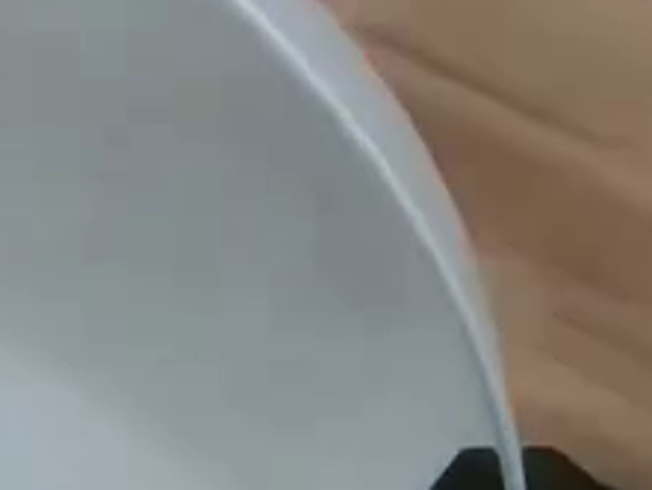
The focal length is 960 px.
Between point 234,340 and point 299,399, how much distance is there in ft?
0.038

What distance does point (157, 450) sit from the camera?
0.454 feet

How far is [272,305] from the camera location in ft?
0.393

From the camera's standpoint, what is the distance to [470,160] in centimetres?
31.2

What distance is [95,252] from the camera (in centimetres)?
13.1

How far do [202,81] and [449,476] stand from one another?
0.167ft

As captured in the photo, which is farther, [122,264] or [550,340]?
[550,340]

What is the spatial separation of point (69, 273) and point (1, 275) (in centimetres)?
1.1

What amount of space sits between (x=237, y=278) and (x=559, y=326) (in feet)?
0.699

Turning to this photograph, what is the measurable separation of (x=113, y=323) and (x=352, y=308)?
3.9cm

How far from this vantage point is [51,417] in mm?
143

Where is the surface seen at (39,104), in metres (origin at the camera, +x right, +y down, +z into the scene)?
(-0.035, -0.017, 0.123)

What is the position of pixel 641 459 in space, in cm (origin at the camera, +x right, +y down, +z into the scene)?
(10.8, 7.3, 31.4)

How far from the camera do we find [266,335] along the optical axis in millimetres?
122

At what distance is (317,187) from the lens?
107mm

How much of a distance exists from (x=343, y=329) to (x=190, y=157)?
27mm

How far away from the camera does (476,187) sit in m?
0.313

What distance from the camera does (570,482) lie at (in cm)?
9.2

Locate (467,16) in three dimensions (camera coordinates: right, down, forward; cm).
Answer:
(4.5, -7.0, 30.0)

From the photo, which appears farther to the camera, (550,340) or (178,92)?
(550,340)
